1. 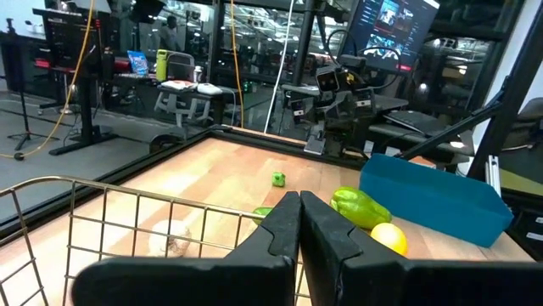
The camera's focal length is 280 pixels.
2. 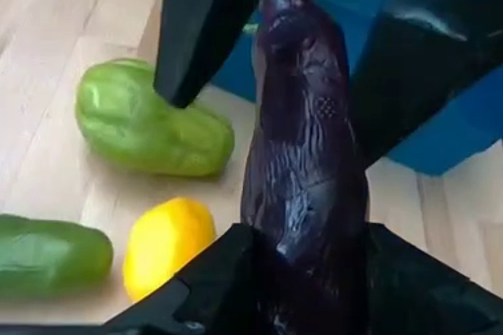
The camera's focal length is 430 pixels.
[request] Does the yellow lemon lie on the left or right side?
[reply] left
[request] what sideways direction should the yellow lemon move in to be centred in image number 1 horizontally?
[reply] left
